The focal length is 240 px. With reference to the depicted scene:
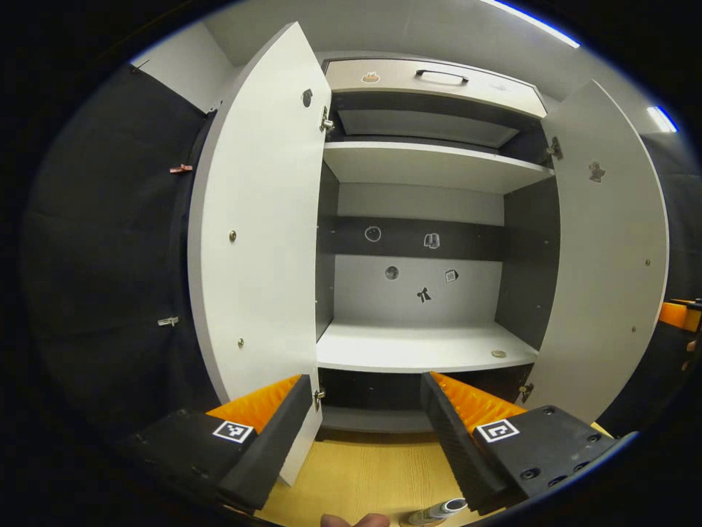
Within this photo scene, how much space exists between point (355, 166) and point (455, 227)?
13.48 inches

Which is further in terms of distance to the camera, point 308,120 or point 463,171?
point 463,171

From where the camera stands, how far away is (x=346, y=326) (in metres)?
0.61

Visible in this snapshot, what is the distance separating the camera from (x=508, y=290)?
1.810 ft

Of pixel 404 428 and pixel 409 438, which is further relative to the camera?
pixel 409 438

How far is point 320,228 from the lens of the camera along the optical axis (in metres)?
0.47

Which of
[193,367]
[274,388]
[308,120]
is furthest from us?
[193,367]

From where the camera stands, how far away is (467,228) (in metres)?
0.61

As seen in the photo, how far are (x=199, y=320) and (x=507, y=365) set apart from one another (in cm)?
52.0

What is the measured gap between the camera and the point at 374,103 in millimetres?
407

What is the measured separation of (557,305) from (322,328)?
1.712 ft

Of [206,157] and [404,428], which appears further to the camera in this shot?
[404,428]

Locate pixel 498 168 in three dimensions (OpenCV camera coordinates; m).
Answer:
(0.310, -0.233, 0.389)

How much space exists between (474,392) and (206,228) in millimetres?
203

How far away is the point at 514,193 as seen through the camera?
0.51 meters

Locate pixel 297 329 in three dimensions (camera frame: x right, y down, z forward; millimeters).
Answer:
(-77, 107, 316)

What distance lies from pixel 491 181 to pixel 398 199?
0.873ft

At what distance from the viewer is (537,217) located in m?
0.41

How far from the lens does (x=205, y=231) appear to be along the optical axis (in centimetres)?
13.6

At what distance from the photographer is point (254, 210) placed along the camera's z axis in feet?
0.65

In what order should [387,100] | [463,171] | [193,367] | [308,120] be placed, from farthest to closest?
[193,367]
[463,171]
[387,100]
[308,120]

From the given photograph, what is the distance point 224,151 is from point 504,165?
0.49 m

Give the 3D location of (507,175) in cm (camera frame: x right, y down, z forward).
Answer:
(35.4, -23.3, 41.2)
